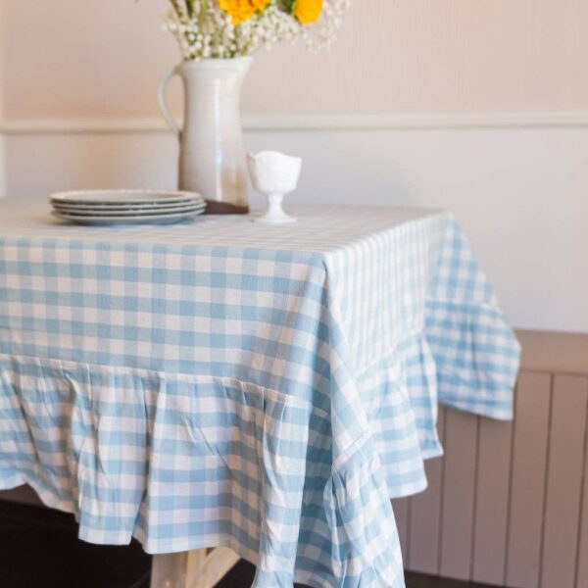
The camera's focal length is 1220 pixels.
What would a ruler say the white plate at (125,206) is, lengthwise? Use m. Tell me briefly.
Answer:
Probably 0.22 m.
Can you estimate how long the white ceramic pitcher is? Use m. Tell me briefly.
Answer:
close to 0.26 m
What would you say the width of the white milk glass compote is? Use m. Answer in a sentence.
Answer:
That'd be about 0.07 m.
Give the true size of the stack of plates along its longest axis. Use m. Answer in a sentence.
Answer:
I'd say 0.22 m.
The white milk glass compote: how long? Use m. Tell me briefly.
Answer:
About 0.11 m.
Which of the stack of plates or the pitcher handle is the shorter distance from the camera? Answer in a sentence.
Answer:
The stack of plates is closer to the camera.
Say the depth of the white plate at (125,206). Use m. Tell me briefly.
Answer:
Somewhere near 1.78 m.
How far apart are the stack of plates at (126,206) and the white milk glass compote at (274,182) in real space, point to point? Use m. Tell me briefly.
Answer:
0.23 m or so.
